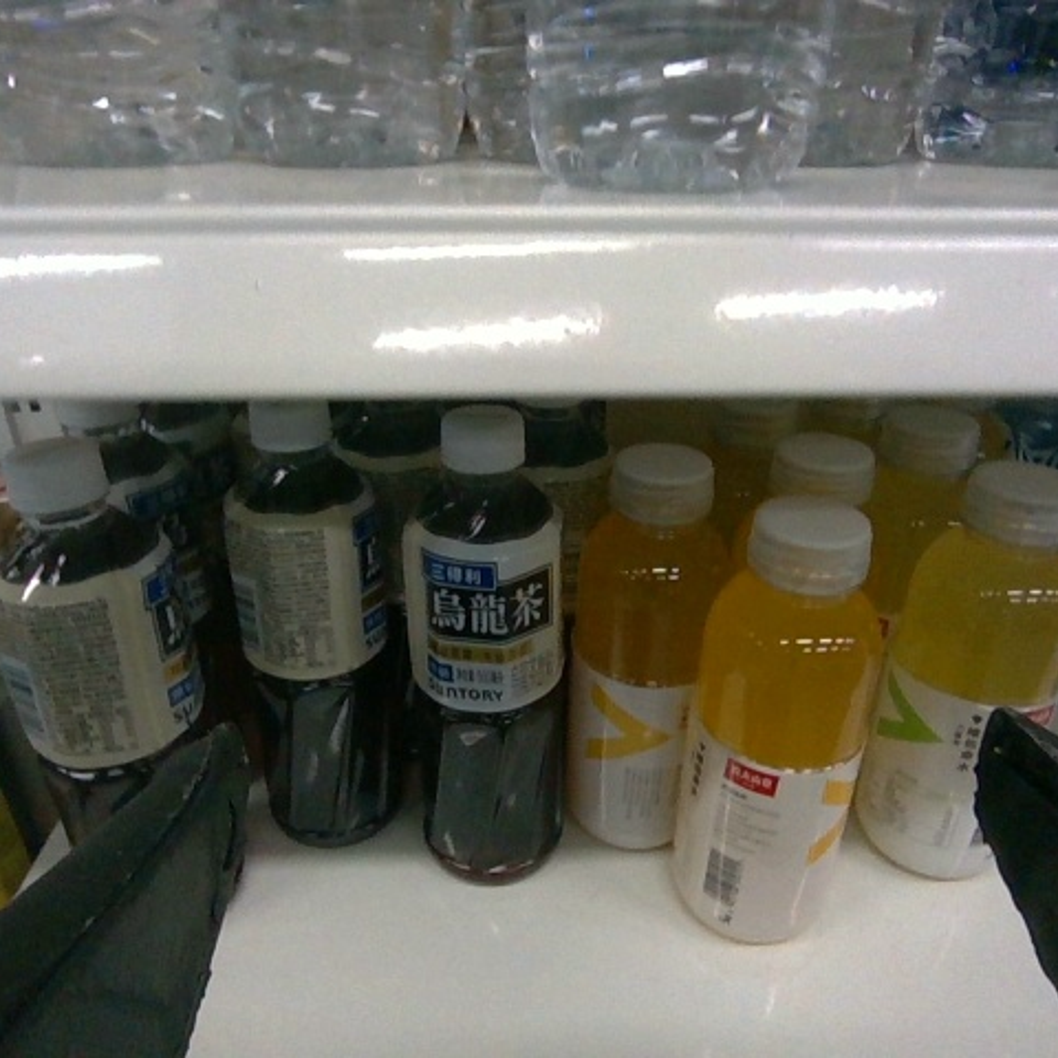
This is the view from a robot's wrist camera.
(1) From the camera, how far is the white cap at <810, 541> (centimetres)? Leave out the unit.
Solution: 29.4
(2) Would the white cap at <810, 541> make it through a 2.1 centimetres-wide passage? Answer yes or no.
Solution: No
